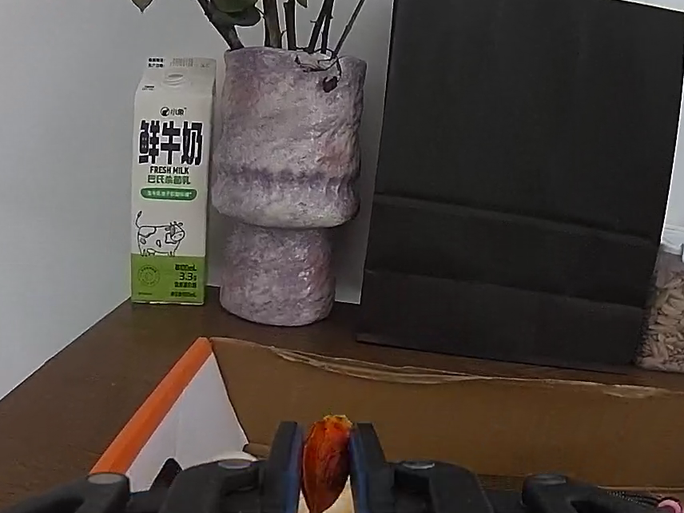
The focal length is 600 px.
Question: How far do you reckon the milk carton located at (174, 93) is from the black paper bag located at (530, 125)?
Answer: Between the milk carton located at (174, 93) and the black paper bag located at (530, 125), the distance is 12.3 in.

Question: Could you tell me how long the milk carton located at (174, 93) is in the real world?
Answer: From one end to the other, the milk carton located at (174, 93) is roughly 9.2 in.

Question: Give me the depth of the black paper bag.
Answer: The black paper bag lies at roughly 18.2 in from the camera.

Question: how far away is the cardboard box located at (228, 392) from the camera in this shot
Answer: The cardboard box located at (228, 392) appears at a camera distance of 13.1 in.

